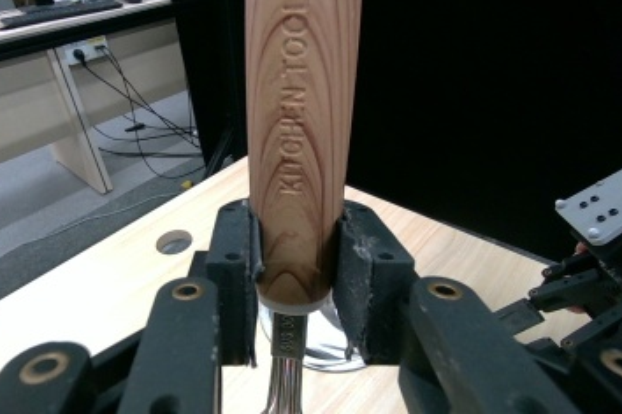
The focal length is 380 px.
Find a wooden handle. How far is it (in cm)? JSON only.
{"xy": [301, 23], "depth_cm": 7.9}
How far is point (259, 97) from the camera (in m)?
0.086
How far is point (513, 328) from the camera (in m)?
0.315
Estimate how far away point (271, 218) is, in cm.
9.3
